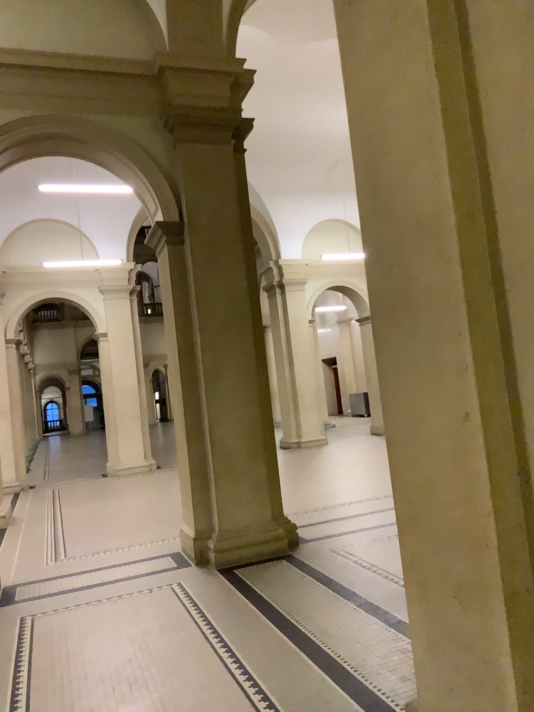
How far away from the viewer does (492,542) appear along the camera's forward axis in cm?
169

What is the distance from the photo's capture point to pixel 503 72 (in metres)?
1.63

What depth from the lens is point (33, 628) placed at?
4.20 metres

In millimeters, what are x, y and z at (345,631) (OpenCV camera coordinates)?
(478, 1710, 3568)

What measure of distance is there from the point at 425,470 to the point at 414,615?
0.55m

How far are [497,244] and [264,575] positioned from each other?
3.78 m

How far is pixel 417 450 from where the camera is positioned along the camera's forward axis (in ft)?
6.56

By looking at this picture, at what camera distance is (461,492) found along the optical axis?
5.90 feet

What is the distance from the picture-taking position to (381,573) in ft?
14.9

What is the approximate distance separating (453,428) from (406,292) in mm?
481

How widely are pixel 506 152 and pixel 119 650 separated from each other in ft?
11.5

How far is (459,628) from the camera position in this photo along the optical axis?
6.07 feet

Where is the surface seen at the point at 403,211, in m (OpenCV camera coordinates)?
(0.46, -0.46, 1.97)

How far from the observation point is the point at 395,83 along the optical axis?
6.44 feet

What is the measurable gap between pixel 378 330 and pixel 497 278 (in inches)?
20.1

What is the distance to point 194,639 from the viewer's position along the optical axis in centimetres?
369

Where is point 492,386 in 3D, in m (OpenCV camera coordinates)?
(0.66, 0.11, 1.73)

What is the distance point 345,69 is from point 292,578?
3.72 m
